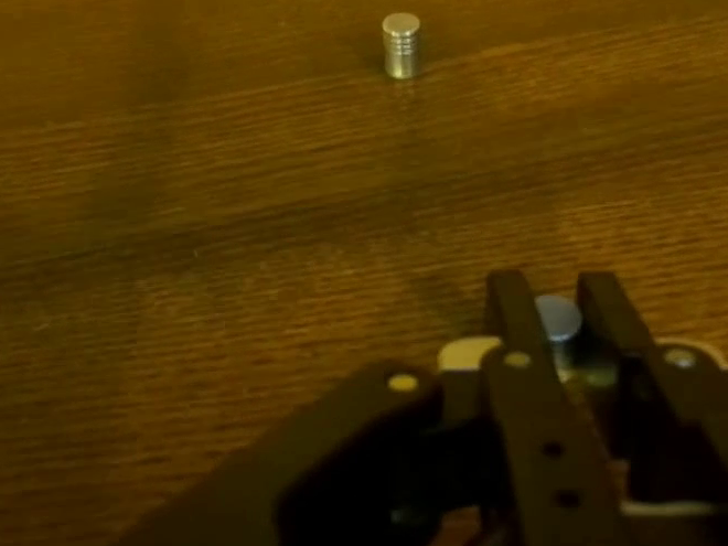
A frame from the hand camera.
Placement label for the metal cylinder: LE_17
How do the surface at <267, 65> and the surface at <110, 381> compare, which is closer to the camera? Answer: the surface at <110, 381>
I want to know how far the surface at <152, 279> is from the camera. (in cm) Answer: approximately 20.4 cm
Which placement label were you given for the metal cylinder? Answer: LE_17
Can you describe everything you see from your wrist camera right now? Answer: I'm looking down at a brown wood-grain surface in warm, dim light. A small, shiny metal cylinder with grooves around it stands near the top of the view. My dark gripper comes in from the bottom, with another round-topped metallic piece between its fingers.
Between the point at <559, 318> and the point at <357, 311>, how much farther out is the latter? (in cm) Answer: approximately 4.2 cm
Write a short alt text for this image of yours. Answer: A dark robot gripper over a wood-grain surface, with one small metal cylinder between its fingers and another farther away.
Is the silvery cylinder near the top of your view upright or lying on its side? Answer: It is standing upright.
